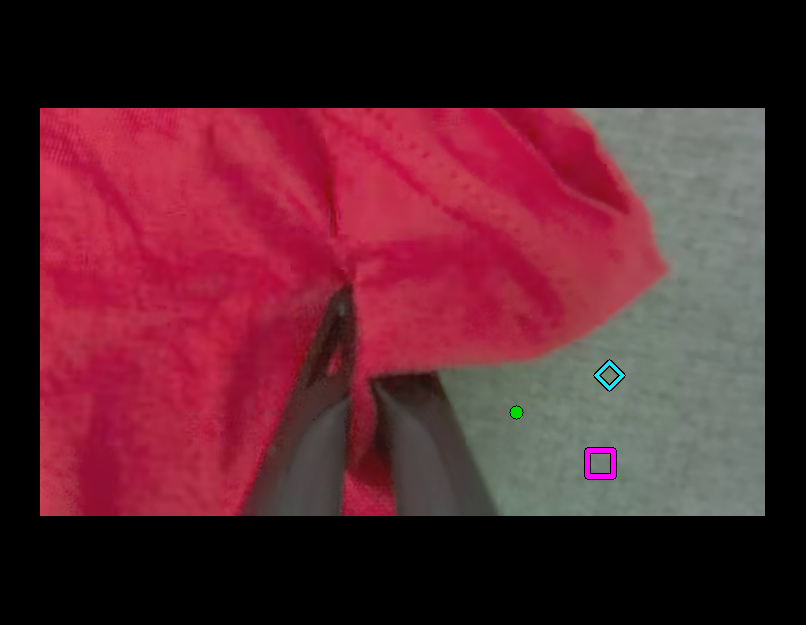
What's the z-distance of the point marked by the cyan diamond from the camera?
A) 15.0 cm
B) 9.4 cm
B) 9.4 cm

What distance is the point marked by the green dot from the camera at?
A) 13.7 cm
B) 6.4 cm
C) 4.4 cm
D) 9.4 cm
D) 9.4 cm

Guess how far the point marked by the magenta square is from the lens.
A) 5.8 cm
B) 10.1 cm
B) 10.1 cm

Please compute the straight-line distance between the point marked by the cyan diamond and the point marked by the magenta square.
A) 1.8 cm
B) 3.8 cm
A) 1.8 cm

